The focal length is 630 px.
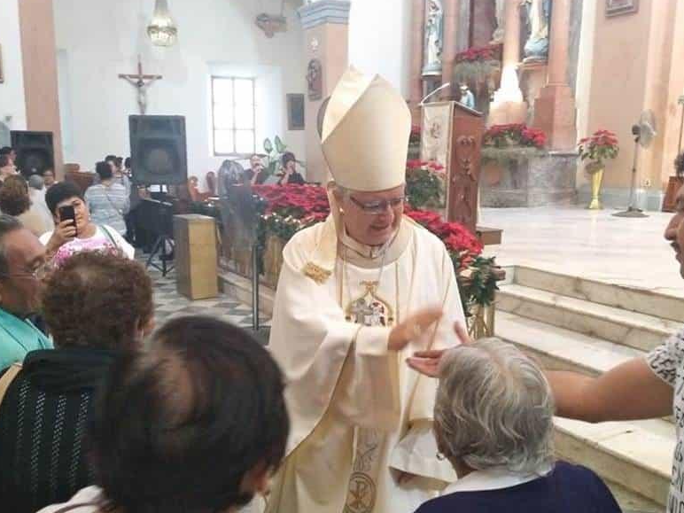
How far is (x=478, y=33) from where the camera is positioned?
1192cm

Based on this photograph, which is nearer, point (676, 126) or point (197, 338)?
point (197, 338)

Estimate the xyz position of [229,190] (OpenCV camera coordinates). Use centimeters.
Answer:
(-110, -64, 610)

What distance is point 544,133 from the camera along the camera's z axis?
10.0 m

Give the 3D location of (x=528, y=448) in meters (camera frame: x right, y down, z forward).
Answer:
(0.31, 0.31, 1.04)

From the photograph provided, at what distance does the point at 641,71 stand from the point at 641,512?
7812 mm

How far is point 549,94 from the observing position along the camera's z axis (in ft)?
32.5

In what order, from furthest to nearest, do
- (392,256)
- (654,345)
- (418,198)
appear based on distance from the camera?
(418,198) > (654,345) > (392,256)

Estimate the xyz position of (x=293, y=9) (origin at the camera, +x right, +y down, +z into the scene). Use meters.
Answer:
(-1.25, -6.41, 16.23)

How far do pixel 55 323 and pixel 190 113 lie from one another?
14.8 metres

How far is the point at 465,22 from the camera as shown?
1197cm

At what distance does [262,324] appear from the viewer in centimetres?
550

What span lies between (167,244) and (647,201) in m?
7.15

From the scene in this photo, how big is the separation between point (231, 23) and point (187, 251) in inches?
417

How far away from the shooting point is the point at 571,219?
8381 mm

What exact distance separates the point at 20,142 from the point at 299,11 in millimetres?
6343

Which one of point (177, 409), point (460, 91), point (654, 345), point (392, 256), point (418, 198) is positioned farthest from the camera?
point (460, 91)

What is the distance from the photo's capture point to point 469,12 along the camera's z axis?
11868mm

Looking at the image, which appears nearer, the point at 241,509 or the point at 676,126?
the point at 241,509

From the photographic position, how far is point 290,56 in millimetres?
16342

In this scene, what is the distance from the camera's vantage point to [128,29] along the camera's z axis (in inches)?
568

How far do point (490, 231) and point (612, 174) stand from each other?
183 inches
